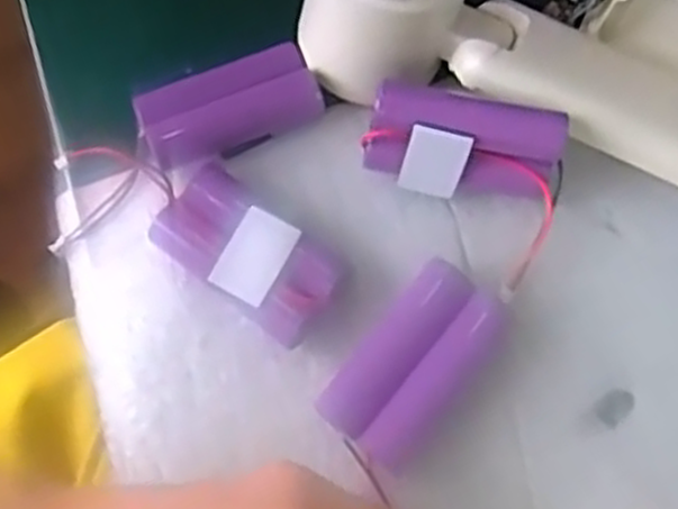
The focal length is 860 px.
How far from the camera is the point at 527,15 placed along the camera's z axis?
0.31 metres

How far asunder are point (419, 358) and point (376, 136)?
0.08m

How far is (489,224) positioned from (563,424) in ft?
0.24

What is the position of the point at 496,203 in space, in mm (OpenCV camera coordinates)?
(58, -19, 317)

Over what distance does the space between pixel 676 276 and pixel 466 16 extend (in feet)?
0.40

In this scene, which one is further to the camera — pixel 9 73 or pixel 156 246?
pixel 9 73

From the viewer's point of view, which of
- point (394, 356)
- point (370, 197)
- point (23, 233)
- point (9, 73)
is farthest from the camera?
point (23, 233)

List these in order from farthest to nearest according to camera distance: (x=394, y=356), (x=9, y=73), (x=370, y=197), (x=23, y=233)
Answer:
(x=23, y=233) → (x=9, y=73) → (x=370, y=197) → (x=394, y=356)

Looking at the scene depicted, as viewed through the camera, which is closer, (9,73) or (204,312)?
(204,312)

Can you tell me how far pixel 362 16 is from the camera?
0.30 metres

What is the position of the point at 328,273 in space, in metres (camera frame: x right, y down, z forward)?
(-0.003, 0.006, 0.294)

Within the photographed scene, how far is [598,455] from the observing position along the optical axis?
29.6 centimetres

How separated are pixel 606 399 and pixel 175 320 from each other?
15.2 cm

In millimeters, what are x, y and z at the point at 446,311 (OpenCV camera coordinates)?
(36, 19, 292)

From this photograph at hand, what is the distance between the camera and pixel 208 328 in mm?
303

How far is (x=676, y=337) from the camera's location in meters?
0.31

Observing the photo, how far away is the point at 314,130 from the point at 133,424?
12.5 centimetres

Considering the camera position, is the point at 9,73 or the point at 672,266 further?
the point at 9,73

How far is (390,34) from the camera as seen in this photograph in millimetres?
296

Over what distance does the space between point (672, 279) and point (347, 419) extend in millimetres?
127

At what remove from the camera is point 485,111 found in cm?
29.2

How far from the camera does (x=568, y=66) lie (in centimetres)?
30.7

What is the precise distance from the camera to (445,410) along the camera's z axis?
289 mm
